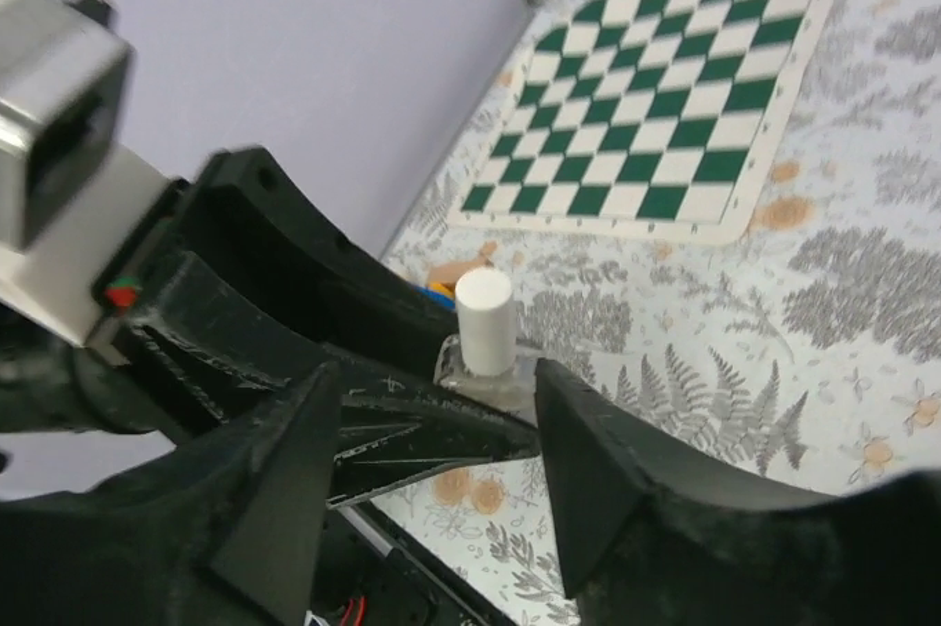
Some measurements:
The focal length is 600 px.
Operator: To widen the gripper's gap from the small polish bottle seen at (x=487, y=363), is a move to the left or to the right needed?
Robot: Left.
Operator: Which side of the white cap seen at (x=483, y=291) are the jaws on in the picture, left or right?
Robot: Left.
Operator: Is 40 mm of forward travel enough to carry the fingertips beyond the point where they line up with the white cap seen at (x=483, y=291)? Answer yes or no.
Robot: Yes.
